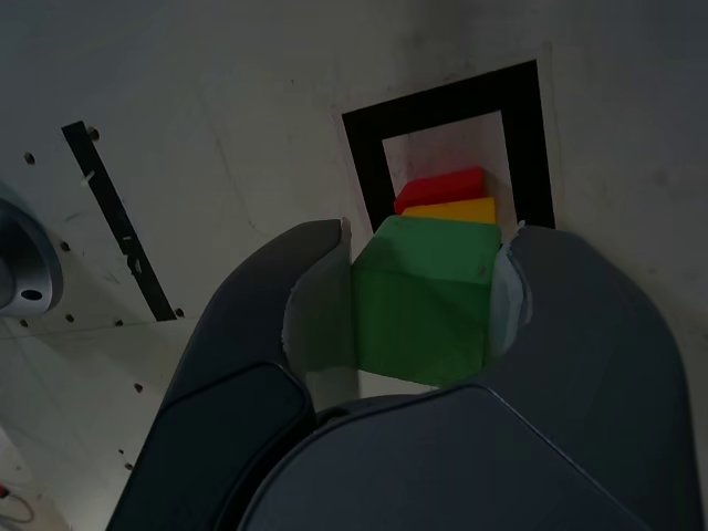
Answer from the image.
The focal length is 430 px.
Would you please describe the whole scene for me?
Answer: A dark gripper holds a green block between its two fingers above a pale, scuffed surface dotted with small holes. Beyond the green block are a yellow block and a red block, near a square outline marked in black. A black strip runs along the surface on the left, and part of a rounded grey metallic object shows at the left edge.
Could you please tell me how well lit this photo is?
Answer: Rather dim overall.
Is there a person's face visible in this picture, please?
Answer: No, there isn't.
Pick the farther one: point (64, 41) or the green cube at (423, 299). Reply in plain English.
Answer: Of point (64, 41) and the green cube at (423, 299), the one farther from the camera is point (64, 41).
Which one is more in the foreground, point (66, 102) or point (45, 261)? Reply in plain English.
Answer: When point (66, 102) and point (45, 261) are compared by distance to the camera, the closer is point (66, 102).
